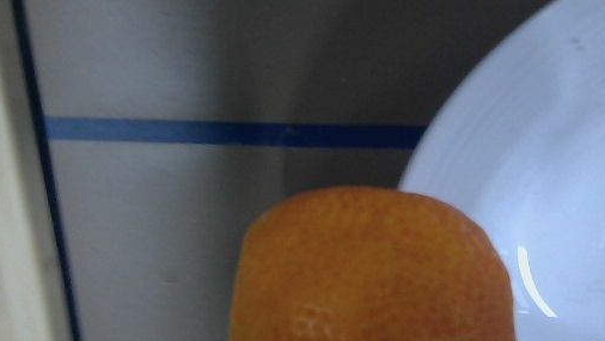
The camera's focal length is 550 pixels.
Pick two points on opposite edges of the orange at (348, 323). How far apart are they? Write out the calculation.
Physical size ≈ 6.7 cm
Opposite edges: (231, 323), (512, 323)
Apparent size = 512 - 231 = 281 px
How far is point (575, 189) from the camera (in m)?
0.214
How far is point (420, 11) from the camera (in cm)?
19.8
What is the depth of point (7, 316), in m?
0.248
